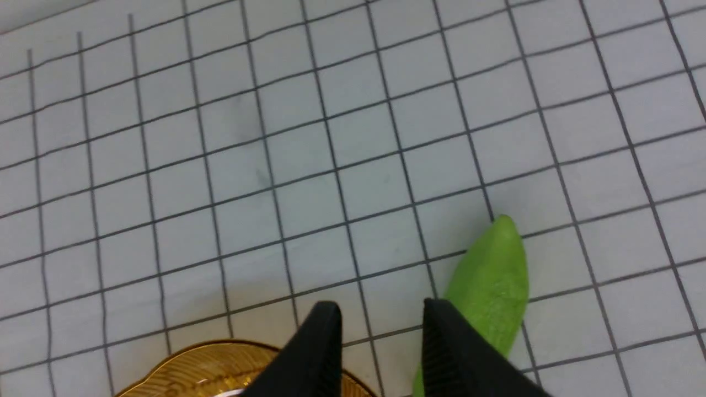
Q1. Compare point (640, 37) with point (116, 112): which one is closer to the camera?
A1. Looks like point (640, 37).

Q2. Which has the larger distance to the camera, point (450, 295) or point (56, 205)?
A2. Point (56, 205) is the more distant one.

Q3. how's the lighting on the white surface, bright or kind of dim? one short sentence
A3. it's kind of dim, so the white surface looks greyish.

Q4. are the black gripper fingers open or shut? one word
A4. open

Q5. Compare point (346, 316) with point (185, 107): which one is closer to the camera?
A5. Looks like point (346, 316).

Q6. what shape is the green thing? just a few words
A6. long with a tapered, blunt end

